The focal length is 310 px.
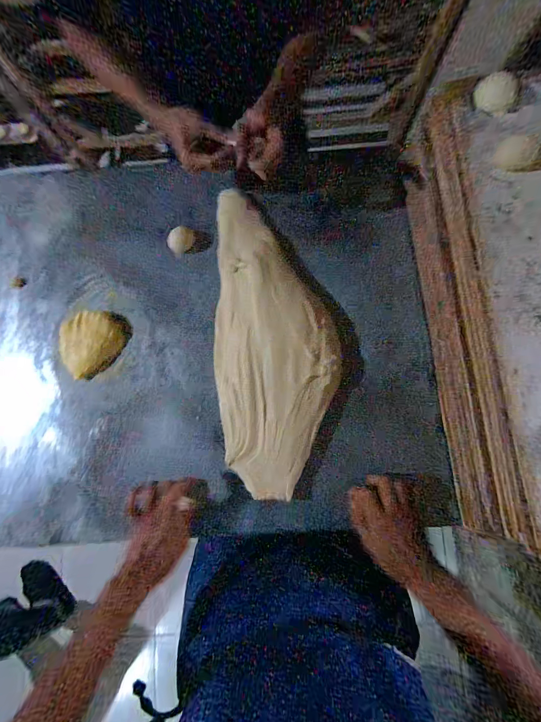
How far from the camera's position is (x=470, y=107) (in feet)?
1.386

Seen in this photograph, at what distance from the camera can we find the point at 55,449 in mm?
489

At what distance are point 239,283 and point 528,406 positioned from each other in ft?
1.335

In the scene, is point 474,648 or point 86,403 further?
point 86,403

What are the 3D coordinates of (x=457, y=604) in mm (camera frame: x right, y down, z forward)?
(223, 289, 369)

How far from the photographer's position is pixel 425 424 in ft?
1.513

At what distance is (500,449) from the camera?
1.213ft

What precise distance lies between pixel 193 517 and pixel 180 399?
0.176 meters

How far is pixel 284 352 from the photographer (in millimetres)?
457

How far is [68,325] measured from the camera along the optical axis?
0.506m

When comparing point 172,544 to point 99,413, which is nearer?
point 172,544

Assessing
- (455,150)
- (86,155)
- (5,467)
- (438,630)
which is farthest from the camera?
(86,155)

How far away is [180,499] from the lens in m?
0.456

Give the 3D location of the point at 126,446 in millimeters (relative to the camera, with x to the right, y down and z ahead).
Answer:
(-225, 133, 484)

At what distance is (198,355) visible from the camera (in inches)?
20.00

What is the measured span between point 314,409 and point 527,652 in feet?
1.081

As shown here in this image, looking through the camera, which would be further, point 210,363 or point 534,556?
point 210,363

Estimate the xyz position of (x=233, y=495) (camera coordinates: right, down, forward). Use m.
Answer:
(-0.055, 0.202, 0.465)

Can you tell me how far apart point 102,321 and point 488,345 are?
560mm

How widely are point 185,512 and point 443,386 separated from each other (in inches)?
16.72

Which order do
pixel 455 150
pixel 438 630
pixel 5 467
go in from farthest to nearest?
pixel 5 467 → pixel 455 150 → pixel 438 630

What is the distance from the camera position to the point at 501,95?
1.331 feet

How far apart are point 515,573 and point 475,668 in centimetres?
11.0
